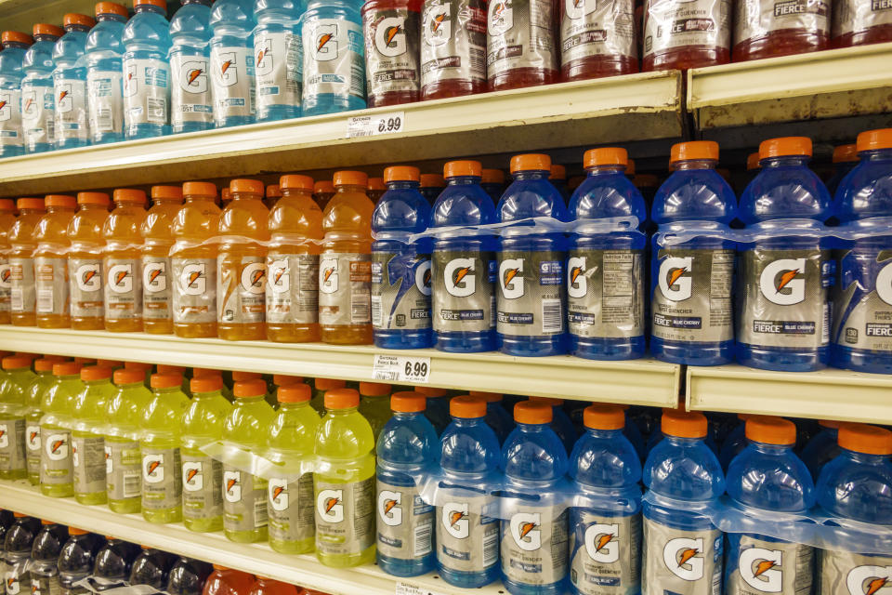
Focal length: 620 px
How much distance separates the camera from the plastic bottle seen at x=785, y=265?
54 cm
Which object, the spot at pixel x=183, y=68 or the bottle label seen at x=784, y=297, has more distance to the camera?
The spot at pixel x=183, y=68
